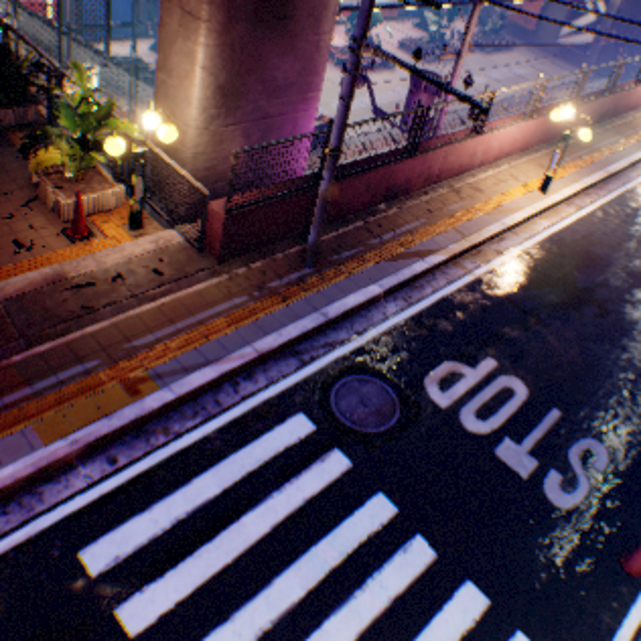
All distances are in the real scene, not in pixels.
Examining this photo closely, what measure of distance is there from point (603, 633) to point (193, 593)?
4.67 metres

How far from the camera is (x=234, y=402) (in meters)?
9.45

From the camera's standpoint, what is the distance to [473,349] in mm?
11116

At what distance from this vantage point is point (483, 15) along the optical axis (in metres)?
49.2

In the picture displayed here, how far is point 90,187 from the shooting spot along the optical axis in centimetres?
1115

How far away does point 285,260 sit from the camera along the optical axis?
11.6 metres

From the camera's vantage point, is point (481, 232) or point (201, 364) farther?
point (481, 232)

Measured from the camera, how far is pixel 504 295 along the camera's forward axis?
1242 centimetres

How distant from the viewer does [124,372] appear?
923cm

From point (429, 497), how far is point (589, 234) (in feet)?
29.0

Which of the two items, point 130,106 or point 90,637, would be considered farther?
point 130,106

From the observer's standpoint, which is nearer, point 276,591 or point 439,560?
point 276,591

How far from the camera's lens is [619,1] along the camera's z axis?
135ft

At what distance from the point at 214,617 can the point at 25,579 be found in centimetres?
194

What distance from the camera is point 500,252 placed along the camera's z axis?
13486 mm

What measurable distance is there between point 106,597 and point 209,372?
3.00m

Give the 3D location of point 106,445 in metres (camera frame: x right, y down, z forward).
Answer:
(-2.58, 1.43, 8.64)

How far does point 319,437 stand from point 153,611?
2.87 m

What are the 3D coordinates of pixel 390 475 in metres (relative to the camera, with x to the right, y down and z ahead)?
(0.97, 1.97, 9.04)

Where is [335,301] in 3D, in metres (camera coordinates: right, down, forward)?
(0.29, -0.40, 11.07)

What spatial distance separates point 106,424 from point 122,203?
14.5 ft

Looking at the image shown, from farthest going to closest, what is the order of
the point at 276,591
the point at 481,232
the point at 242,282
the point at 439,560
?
the point at 481,232 → the point at 242,282 → the point at 439,560 → the point at 276,591

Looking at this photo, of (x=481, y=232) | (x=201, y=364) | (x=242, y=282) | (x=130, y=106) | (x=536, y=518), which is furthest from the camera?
(x=130, y=106)
